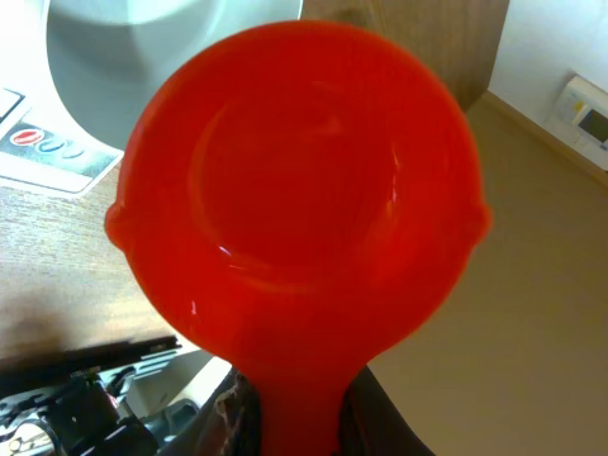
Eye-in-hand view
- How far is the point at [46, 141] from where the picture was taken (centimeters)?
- The camera is 23.2 centimeters from the point at [46, 141].
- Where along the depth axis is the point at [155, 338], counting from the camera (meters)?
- The depth is 0.607 meters.
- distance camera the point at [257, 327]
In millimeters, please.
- Around 77 millimeters.
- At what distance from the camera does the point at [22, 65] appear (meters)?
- The camera is 0.190 meters from the point at [22, 65].
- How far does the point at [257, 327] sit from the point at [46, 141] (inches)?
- 8.6 inches or so.
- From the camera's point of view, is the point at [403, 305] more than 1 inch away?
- yes
